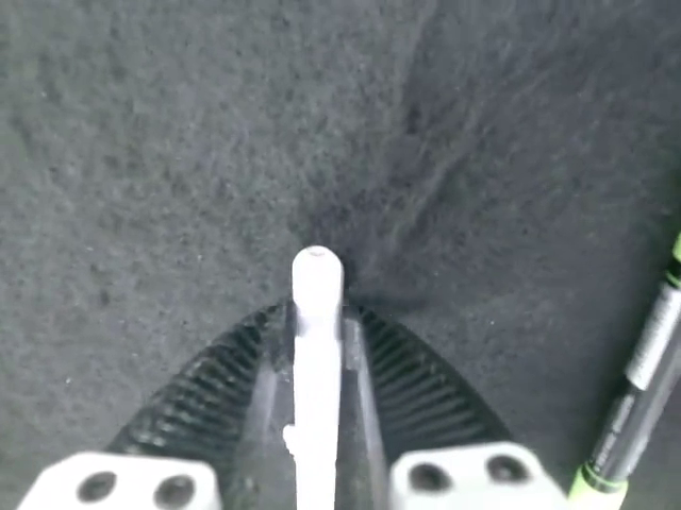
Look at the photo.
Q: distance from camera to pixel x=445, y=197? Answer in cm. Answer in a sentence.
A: The z-distance from the camera to pixel x=445, y=197 is 10.5 cm.
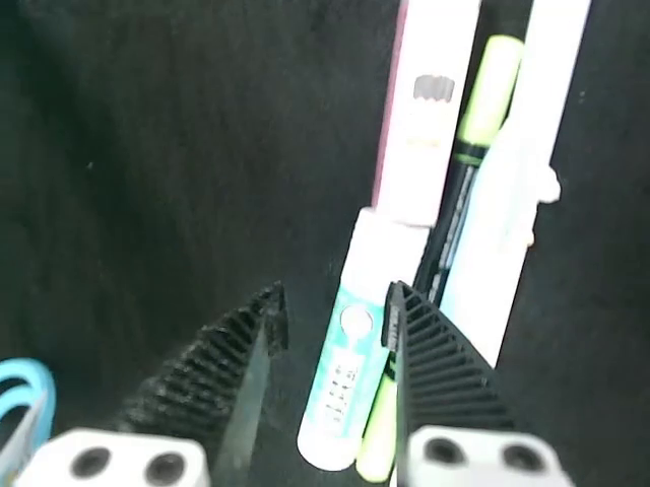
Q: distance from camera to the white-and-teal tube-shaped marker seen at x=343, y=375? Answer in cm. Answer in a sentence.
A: The z-distance from the camera to the white-and-teal tube-shaped marker seen at x=343, y=375 is 13.9 cm.
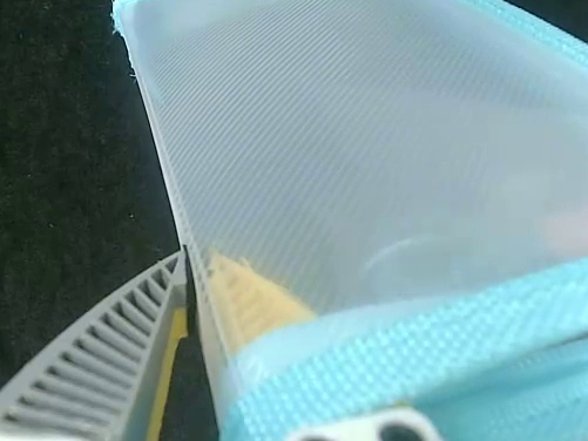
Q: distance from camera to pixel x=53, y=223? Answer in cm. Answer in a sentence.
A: The z-distance from the camera to pixel x=53, y=223 is 20.7 cm.
